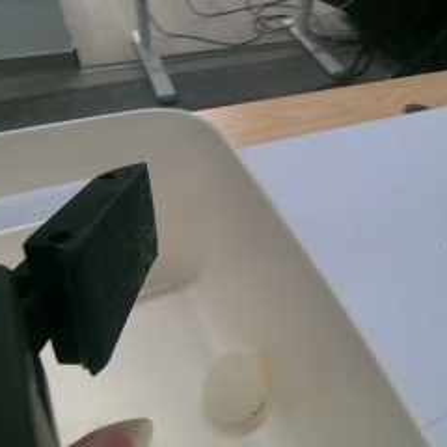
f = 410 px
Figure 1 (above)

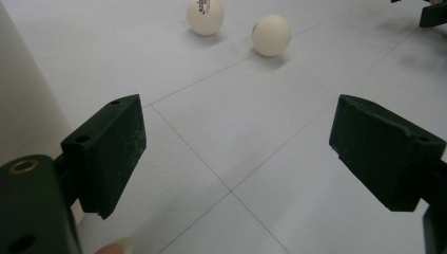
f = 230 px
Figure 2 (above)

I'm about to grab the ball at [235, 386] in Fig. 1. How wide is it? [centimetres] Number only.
3.9
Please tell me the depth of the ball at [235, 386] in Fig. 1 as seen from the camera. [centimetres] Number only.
24.3
